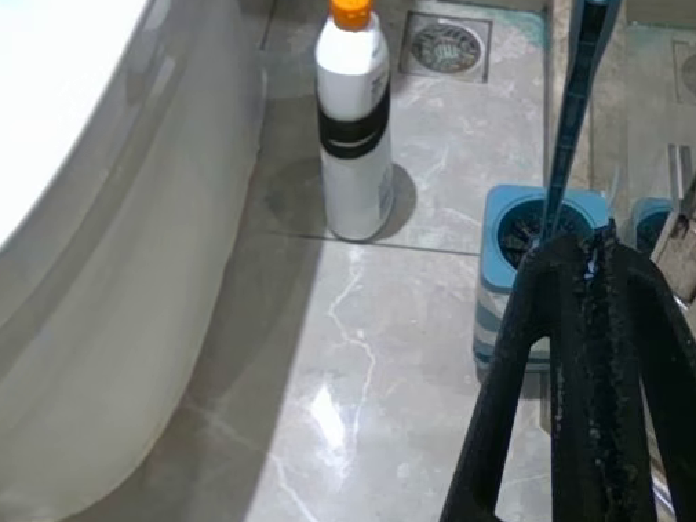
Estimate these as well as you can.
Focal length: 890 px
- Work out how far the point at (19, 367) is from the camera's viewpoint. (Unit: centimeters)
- 55.2 cm.
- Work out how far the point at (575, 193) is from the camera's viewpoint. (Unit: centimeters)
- 71.3 cm.
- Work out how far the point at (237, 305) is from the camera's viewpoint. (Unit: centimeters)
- 85.4 cm.
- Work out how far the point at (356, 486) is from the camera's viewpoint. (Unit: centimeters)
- 76.0 cm.
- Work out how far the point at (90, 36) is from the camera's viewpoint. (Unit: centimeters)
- 49.3 cm.
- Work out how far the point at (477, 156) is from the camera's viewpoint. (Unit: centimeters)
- 94.5 cm.
